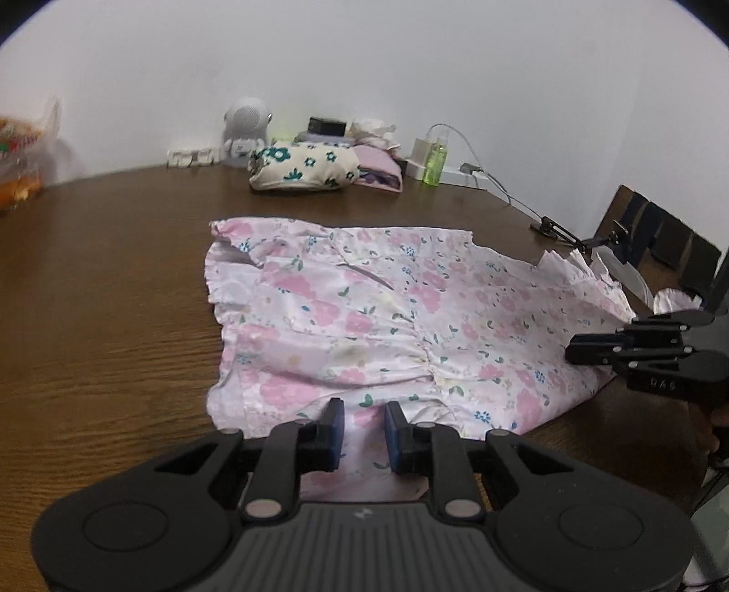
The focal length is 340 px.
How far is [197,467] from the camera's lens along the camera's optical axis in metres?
0.078

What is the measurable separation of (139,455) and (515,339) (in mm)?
259

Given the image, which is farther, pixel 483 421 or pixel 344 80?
pixel 344 80

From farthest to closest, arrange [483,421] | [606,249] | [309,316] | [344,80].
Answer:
[606,249], [344,80], [309,316], [483,421]

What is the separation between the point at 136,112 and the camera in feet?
1.411

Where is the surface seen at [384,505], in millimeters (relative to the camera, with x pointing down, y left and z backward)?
(35, -4, -62)

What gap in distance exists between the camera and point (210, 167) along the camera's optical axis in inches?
20.36

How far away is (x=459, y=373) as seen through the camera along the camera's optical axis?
0.194 meters

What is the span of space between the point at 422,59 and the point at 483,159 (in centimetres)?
32.3

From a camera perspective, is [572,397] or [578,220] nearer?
[572,397]

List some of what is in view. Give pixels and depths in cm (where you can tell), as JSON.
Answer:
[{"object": "chair", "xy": [661, 242]}, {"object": "pink flowered garment", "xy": [365, 310], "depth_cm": 21.9}, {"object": "brown wooden table", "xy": [114, 296], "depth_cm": 21.2}]

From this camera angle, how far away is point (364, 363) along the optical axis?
18.2 centimetres

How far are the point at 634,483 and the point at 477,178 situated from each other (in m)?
0.725

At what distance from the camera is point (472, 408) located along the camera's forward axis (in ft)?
0.574

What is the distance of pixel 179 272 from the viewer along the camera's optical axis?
25.2 centimetres

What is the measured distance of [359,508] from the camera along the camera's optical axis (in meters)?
0.061

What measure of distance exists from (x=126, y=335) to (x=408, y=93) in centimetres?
72.1

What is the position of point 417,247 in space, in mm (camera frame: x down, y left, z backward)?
(-83, -52, -327)
